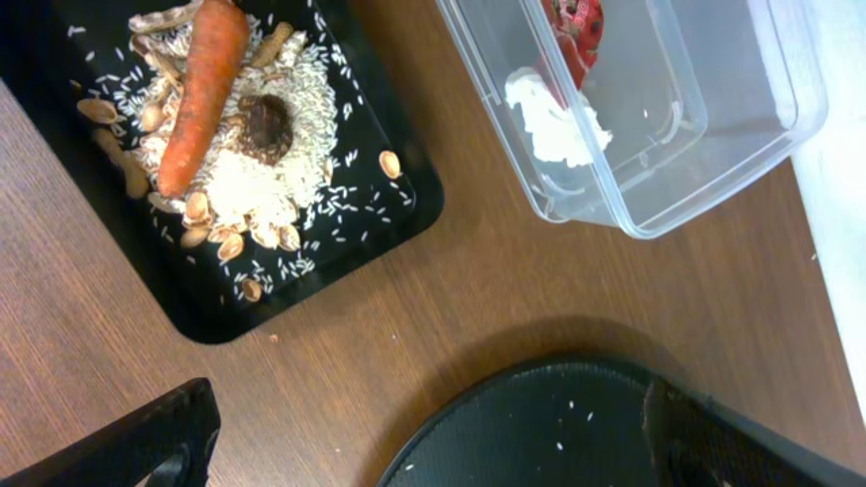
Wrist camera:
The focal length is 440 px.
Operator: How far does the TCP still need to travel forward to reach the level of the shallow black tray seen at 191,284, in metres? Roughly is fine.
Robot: about 0.18 metres
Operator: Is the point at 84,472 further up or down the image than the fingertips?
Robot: down
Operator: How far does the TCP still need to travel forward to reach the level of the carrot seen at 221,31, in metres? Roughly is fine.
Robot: about 0.22 metres
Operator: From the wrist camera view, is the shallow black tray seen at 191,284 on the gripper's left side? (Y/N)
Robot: Y
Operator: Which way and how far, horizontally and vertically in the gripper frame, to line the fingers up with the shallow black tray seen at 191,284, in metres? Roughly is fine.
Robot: left by 0.16 metres, then down by 0.08 metres
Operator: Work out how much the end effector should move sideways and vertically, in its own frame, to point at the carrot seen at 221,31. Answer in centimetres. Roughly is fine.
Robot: left by 13 centimetres, then up by 7 centimetres
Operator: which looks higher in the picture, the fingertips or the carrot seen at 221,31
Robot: the carrot seen at 221,31
